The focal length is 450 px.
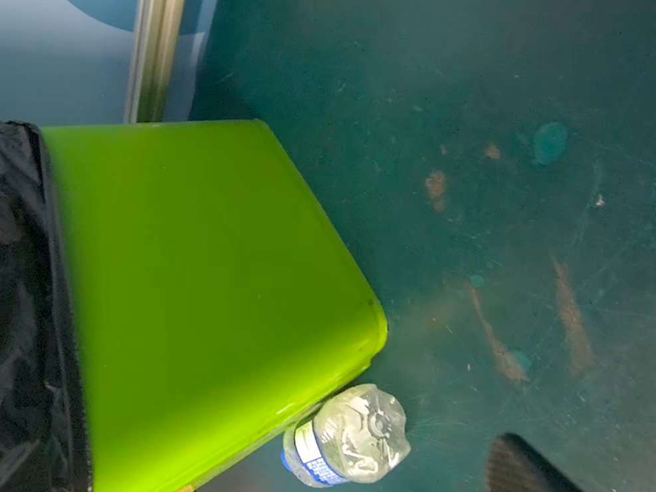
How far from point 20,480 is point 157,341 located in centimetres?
16.2

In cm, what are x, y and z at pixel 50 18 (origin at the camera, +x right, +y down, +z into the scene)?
(-24.1, -18.7, 34.4)

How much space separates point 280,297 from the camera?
0.985 ft

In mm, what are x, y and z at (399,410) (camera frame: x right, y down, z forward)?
(48, 109, 345)

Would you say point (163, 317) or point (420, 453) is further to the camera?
point (420, 453)

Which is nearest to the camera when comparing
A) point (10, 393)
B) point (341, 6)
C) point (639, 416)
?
point (10, 393)

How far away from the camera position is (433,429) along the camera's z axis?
1.107 feet

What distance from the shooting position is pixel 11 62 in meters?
0.349

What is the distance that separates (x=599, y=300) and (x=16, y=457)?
24.7cm

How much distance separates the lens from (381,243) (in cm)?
33.4

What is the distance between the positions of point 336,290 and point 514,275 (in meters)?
0.114

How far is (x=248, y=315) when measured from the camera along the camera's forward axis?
0.280 meters

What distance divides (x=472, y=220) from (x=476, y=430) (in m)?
0.126

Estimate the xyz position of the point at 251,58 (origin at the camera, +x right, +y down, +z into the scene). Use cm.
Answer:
(-7.2, -16.4, 40.0)

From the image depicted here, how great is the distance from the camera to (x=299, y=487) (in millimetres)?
486

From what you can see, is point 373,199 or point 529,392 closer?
point 529,392

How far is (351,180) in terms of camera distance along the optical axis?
34.1 cm

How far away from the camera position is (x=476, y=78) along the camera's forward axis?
0.848ft

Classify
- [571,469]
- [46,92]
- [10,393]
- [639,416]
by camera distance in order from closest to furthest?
[10,393], [639,416], [571,469], [46,92]

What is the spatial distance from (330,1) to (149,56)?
16.6cm

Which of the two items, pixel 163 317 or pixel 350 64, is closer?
pixel 163 317

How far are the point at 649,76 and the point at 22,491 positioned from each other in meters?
0.255

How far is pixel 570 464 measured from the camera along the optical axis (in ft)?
0.894
